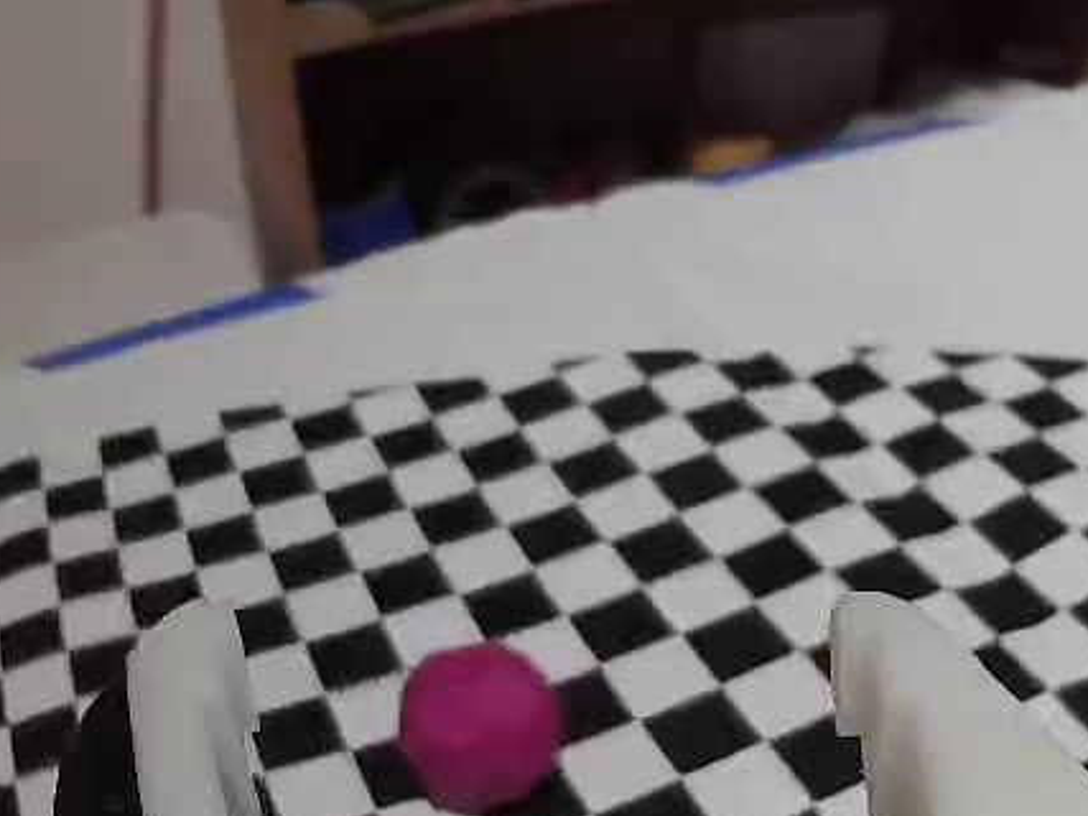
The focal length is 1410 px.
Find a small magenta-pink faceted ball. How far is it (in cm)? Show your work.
Location: (477, 705)
Edges: (455, 651), (505, 801)
Apparent span = √((505 − 455)² + (801 − 651)²) = 158 px
Actual span ≈ 3.1 cm
Depth = focal length × actual span ÷ apparent span = 1410 × 3.1 ÷ 158 = 27.7 cm
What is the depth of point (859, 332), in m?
0.430
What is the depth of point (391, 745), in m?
0.289
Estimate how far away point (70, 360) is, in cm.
43.8
